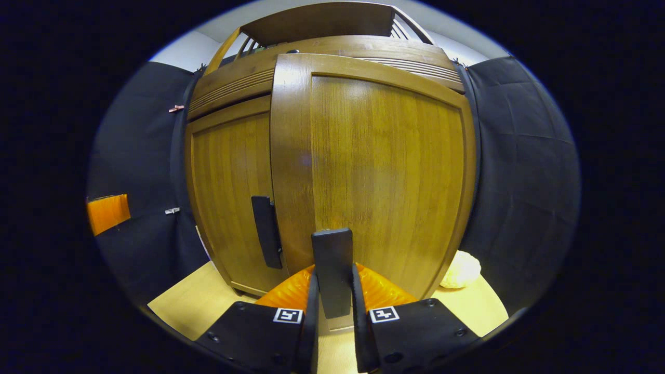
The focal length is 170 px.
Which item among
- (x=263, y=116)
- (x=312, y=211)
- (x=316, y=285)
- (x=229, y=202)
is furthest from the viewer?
(x=229, y=202)

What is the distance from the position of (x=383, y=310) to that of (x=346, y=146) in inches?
5.35

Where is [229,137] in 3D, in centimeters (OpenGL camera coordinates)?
(-17.3, 10.1, -22.2)

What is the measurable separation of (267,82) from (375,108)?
0.190 meters

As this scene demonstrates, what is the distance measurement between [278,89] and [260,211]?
0.177 metres

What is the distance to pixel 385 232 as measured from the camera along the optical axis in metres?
0.167

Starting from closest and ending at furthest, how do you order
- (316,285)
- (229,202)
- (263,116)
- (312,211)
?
(316,285)
(312,211)
(263,116)
(229,202)

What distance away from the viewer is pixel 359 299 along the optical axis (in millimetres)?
80

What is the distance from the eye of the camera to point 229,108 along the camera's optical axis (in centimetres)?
20.8

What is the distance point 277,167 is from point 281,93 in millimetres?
70

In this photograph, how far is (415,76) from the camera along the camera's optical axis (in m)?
0.127

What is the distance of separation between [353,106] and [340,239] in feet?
0.420

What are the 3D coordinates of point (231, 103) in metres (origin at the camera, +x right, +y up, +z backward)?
(-0.178, 0.172, -0.209)

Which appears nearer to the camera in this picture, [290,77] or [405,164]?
[290,77]

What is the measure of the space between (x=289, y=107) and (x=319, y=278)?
15.9 centimetres

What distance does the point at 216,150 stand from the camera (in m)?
0.231

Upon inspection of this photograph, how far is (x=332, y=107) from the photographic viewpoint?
0.410 ft

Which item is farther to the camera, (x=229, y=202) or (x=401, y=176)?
(x=229, y=202)

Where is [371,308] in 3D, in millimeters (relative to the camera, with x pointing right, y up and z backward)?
(21, -74, -69)

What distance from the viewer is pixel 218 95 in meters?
0.206

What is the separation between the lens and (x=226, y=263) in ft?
1.062

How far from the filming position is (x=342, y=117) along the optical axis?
12.9 centimetres

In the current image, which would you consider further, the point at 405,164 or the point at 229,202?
the point at 229,202
